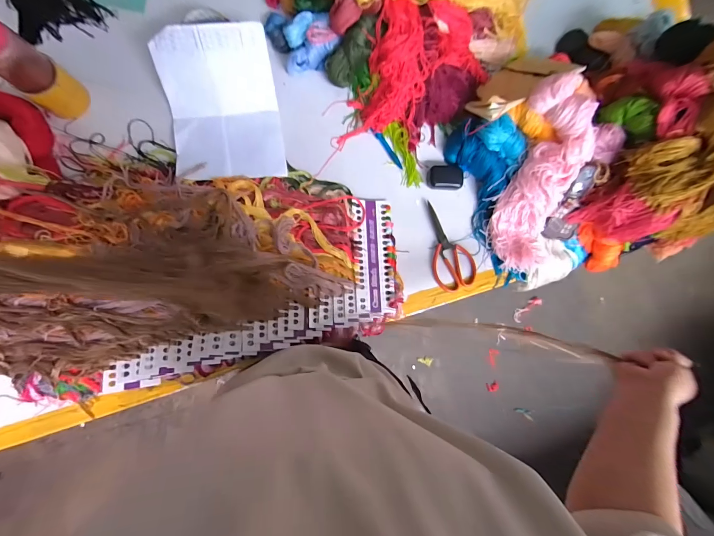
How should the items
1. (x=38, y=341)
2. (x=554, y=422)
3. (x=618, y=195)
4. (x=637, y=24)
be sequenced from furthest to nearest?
(x=554, y=422) → (x=637, y=24) → (x=618, y=195) → (x=38, y=341)

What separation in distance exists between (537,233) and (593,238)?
13.6 cm

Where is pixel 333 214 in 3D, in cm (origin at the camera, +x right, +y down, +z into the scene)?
(-4.8, -11.0, 63.4)

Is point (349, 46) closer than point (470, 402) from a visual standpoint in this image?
Yes

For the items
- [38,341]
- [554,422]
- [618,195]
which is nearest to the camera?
[38,341]

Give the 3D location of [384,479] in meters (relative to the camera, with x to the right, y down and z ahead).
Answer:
(0.018, 0.137, 0.199)

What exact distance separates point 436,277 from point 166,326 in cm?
54.3

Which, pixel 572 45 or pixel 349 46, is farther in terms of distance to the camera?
pixel 572 45

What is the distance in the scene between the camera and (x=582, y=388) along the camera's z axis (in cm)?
115.7

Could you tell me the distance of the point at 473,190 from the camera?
704 millimetres

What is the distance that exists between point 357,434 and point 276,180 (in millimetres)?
543

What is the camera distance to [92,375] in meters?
0.523

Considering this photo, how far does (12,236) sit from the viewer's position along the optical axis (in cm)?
52.0

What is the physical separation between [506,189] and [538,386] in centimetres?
106.0

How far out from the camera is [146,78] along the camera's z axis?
0.632 metres

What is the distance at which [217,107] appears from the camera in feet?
2.083

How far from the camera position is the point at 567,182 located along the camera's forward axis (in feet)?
2.017

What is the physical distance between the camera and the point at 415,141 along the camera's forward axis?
0.702 meters

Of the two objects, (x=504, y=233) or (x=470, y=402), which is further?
(x=470, y=402)

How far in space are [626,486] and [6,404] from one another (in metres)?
0.979

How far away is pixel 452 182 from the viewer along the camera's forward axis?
0.696 m

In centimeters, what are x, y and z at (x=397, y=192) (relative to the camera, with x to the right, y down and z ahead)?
(9.2, -17.2, 69.7)

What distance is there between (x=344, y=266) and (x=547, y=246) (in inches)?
18.50
